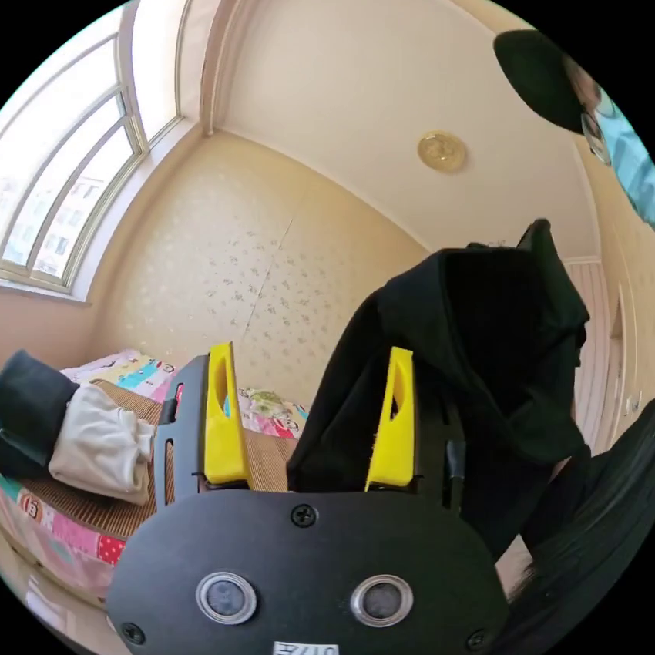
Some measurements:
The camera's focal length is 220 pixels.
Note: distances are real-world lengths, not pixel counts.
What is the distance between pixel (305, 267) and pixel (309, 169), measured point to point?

~124 cm.

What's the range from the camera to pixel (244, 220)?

~193 cm.

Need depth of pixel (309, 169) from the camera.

~221 cm.

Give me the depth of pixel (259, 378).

~199 cm.

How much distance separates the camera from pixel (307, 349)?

~224 cm.

